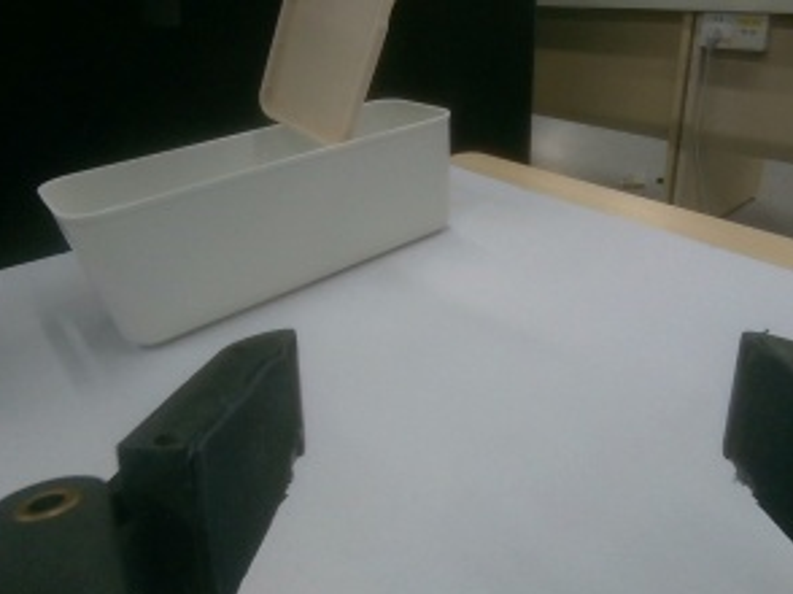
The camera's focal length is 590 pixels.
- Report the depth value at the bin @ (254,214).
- approximately 37.8 cm
